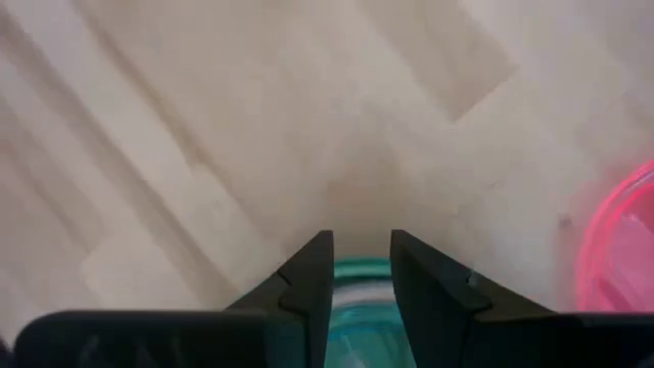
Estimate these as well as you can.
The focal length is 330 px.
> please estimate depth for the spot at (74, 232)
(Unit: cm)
approximately 24.4 cm
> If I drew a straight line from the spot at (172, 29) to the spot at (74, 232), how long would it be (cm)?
approximately 16.5 cm
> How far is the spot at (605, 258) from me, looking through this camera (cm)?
approximately 20.4 cm
